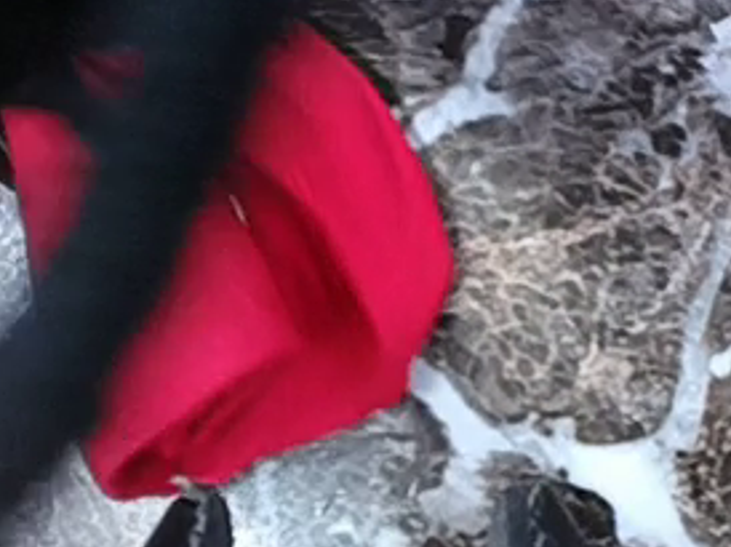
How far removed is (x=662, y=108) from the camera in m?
0.141

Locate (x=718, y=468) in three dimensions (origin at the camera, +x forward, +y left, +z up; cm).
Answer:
(12.9, -5.3, -3.0)

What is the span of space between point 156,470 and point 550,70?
0.088m

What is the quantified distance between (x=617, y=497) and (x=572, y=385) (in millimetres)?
19

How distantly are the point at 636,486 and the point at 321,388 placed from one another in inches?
1.95

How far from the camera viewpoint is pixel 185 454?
0.412ft

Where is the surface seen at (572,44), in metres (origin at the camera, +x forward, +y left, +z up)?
(0.146, -0.035, 0.038)

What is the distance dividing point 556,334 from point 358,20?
0.209ft

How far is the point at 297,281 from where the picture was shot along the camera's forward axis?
12.8cm

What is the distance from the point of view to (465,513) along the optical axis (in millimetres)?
136

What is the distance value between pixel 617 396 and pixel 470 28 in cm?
6.6

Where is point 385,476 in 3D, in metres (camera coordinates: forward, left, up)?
(0.139, -0.003, -0.031)

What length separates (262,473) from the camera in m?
0.143

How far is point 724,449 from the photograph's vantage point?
13.0 centimetres

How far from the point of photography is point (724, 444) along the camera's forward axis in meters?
0.130

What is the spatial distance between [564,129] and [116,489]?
8.8 centimetres

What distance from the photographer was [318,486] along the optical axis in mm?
141

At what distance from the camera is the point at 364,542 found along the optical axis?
0.452 ft
